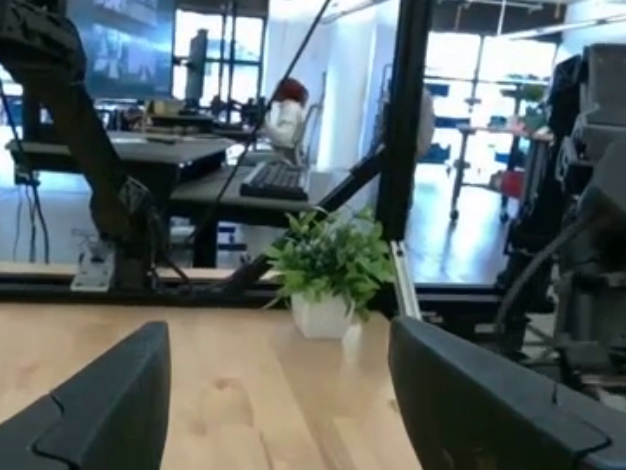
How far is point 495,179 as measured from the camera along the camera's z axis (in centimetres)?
494.6

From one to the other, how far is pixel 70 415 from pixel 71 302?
2.378 ft

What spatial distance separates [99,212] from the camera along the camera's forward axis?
2.325 feet

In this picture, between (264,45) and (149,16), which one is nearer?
(149,16)

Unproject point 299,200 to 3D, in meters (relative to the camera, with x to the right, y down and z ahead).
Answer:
(-0.035, -0.077, 1.258)

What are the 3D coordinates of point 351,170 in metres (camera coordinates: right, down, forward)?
(0.050, -0.089, 0.804)

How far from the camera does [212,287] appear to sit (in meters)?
0.805

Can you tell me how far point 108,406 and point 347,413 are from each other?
510mm

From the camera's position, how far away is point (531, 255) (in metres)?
0.896

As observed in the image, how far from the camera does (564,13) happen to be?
5121 mm

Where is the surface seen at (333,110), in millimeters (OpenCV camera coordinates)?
(159, -1066, 4894)

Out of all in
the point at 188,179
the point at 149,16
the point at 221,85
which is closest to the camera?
the point at 188,179

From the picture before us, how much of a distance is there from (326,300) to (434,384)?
0.584 m

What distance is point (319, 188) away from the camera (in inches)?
54.24

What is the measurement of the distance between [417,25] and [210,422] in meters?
0.537

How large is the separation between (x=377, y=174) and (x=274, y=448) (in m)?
0.433

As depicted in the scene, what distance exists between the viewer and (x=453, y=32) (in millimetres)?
4979

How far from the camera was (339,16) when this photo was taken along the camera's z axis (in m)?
4.737

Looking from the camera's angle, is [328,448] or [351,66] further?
[351,66]

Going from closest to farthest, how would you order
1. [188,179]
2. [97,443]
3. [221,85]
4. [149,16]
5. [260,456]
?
[97,443]
[260,456]
[188,179]
[149,16]
[221,85]

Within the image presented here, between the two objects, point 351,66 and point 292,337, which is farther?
point 351,66

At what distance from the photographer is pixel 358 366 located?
65.2 centimetres

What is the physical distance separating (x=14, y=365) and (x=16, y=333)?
0.078 metres
